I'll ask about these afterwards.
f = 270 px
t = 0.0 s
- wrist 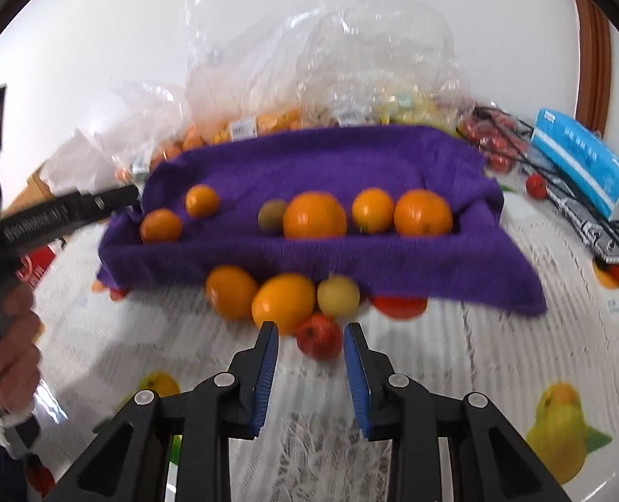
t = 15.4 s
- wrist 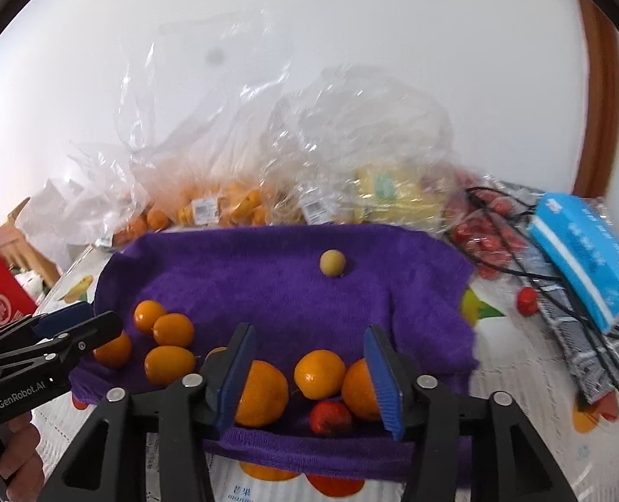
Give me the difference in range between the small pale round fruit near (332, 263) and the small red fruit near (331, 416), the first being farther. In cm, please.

11.6 centimetres

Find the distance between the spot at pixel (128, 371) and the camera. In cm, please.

18.2 centimetres

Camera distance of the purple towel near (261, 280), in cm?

26.2 centimetres

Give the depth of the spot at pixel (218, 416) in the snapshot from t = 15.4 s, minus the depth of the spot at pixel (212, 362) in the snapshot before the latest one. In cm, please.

-8.3 centimetres

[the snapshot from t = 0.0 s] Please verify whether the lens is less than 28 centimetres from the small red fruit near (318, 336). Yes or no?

yes

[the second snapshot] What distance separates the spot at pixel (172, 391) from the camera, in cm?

6.6 centimetres

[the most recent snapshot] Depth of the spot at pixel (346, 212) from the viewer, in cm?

27.0 centimetres

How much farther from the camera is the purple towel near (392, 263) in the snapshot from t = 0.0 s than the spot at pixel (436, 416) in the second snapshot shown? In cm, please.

8.8 centimetres

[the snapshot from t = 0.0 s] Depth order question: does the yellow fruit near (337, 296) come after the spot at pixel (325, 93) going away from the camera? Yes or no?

no

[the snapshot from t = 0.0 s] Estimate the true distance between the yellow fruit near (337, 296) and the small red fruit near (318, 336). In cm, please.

2.7 centimetres

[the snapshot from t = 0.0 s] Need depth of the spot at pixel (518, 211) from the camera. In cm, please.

19.1 centimetres

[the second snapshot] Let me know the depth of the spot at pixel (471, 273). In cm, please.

21.4 centimetres

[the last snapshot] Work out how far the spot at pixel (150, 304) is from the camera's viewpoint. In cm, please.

21.0 centimetres

